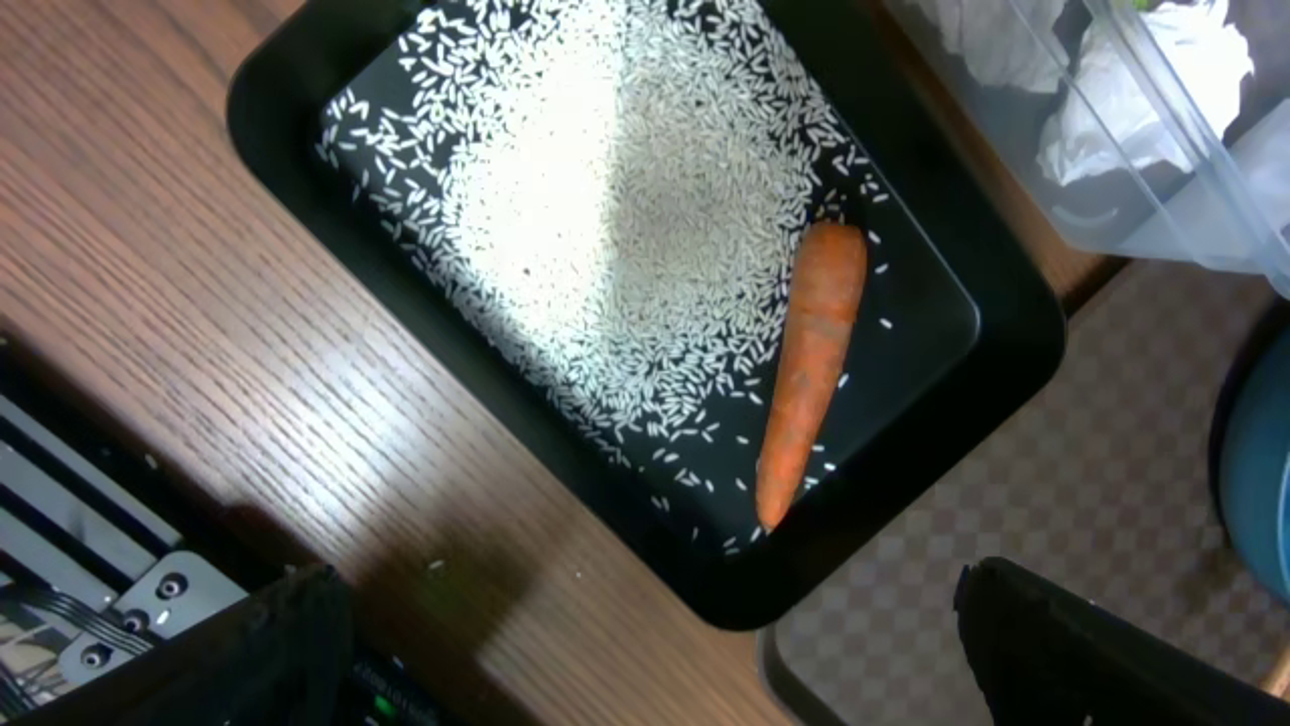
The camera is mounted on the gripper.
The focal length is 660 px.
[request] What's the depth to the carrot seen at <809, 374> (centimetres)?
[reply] roughly 26.0 centimetres
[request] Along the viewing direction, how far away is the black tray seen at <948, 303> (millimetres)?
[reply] roughly 287 millimetres
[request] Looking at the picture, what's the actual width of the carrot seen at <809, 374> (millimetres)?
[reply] roughly 25 millimetres
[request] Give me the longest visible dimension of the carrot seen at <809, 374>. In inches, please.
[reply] roughly 5.0 inches
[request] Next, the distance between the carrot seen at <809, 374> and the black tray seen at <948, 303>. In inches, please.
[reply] roughly 3.1 inches
